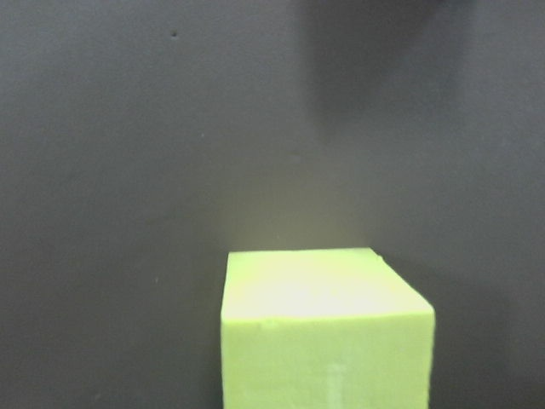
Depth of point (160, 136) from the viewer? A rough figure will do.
I'd say 16 cm.

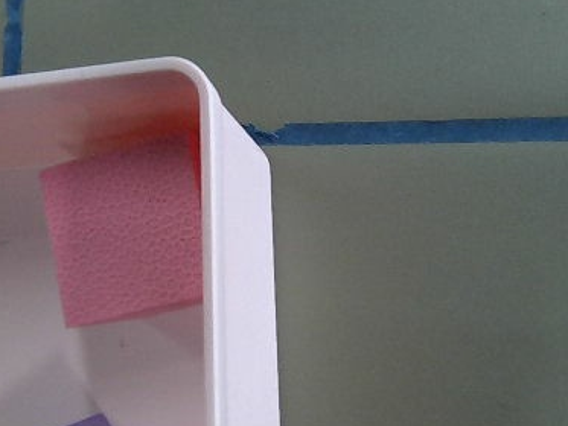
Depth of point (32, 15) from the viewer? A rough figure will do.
I'd say 35 cm.

